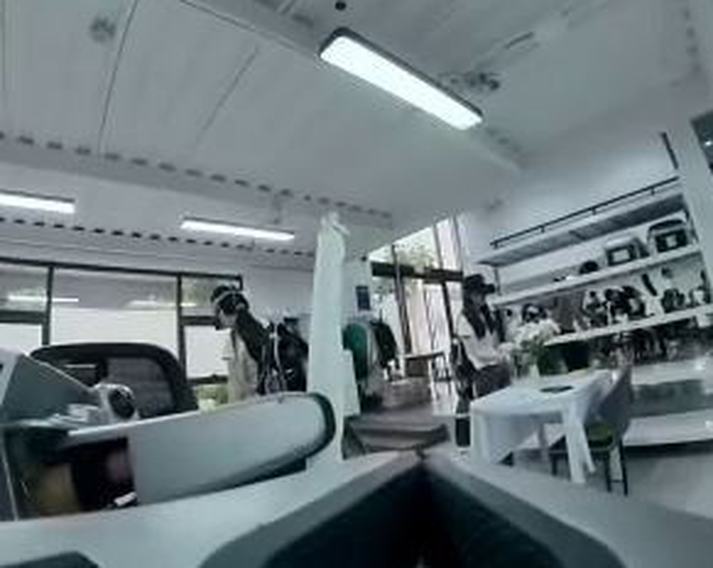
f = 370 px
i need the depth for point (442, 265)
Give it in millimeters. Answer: Approximately 4945 mm.
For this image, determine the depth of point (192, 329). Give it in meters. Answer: The depth is 4.432 m.
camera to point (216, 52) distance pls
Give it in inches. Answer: I'd say 68.4 in.
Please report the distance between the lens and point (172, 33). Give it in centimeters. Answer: Close to 157.2 cm.
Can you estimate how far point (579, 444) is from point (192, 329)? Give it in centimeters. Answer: The distance is about 425.9 cm.
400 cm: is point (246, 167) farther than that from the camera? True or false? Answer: false
